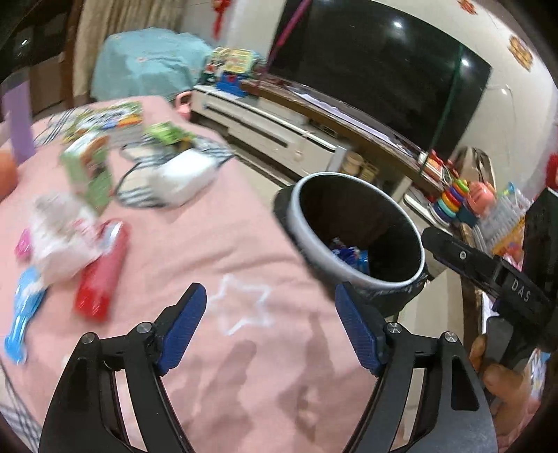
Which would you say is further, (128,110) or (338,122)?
(338,122)

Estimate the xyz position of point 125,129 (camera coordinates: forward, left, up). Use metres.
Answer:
(0.273, 0.239, 0.166)

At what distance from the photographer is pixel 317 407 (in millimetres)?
122

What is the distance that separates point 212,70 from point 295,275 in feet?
5.42

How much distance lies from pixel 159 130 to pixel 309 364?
1.199 feet

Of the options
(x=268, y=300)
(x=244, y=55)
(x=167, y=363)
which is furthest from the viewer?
(x=244, y=55)

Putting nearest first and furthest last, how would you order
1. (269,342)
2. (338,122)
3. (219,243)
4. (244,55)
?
(269,342), (219,243), (338,122), (244,55)

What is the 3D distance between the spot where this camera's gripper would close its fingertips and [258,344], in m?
0.06

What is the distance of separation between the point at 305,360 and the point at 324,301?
61 millimetres

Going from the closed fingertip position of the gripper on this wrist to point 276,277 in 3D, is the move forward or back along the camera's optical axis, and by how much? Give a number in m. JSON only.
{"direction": "forward", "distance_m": 0.065}

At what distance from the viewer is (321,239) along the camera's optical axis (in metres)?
0.39

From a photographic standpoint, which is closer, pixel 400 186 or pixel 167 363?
pixel 167 363

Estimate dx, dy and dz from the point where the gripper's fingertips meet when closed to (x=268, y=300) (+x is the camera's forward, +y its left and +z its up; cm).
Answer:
(4.8, 0.0, -2.7)

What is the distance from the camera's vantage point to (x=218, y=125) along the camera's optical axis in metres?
1.36

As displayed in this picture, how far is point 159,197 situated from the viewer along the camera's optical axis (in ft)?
0.71

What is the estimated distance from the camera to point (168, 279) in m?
0.17

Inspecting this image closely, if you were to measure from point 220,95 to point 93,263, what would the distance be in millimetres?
1418

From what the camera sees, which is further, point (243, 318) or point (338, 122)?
point (338, 122)

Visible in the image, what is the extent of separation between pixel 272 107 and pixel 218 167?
39.10 inches

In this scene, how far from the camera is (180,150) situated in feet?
0.88

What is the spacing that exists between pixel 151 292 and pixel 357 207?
0.32 meters

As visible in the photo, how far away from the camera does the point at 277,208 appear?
264 millimetres

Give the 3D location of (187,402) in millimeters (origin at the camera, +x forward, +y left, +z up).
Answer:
(106, 56, -121)

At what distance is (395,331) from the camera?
66 mm

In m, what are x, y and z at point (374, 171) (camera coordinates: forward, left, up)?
(0.970, -0.534, 0.292)

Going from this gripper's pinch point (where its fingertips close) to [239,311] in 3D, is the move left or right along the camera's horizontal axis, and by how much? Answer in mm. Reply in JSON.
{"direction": "left", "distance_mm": 24}

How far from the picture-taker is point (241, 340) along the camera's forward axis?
150 mm
